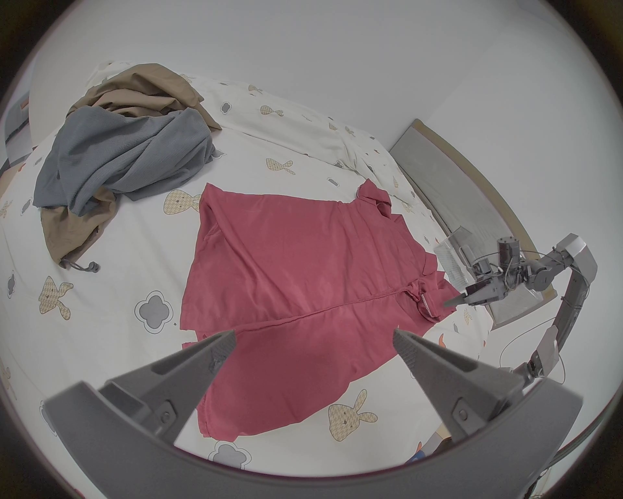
In the comparison between the surface at 207,300 and the surface at 266,385, the closer to the camera is the surface at 266,385.
From where the picture was taken, the surface at 202,230 is about 214 millimetres away.
The straight-line distance between the surface at 207,300 and the surface at 441,268 is 742 millimetres.
